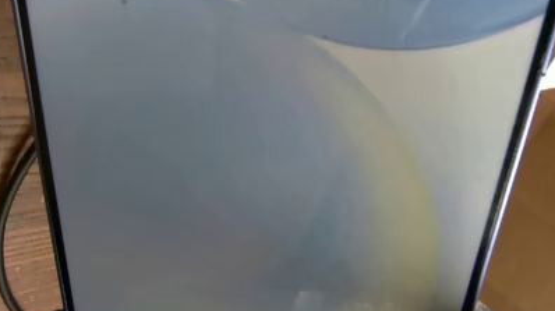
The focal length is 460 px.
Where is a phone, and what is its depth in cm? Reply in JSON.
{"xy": [283, 69], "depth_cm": 6.8}
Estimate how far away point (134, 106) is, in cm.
7.0
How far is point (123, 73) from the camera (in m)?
0.07
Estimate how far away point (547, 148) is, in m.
0.80
